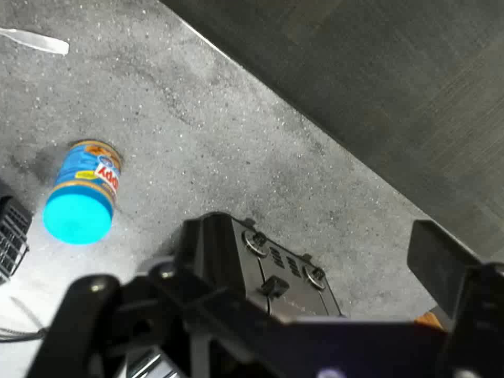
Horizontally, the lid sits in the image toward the left.
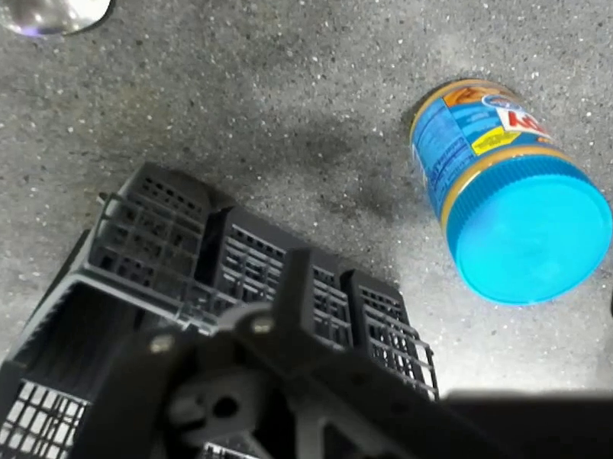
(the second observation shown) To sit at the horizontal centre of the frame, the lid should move left.
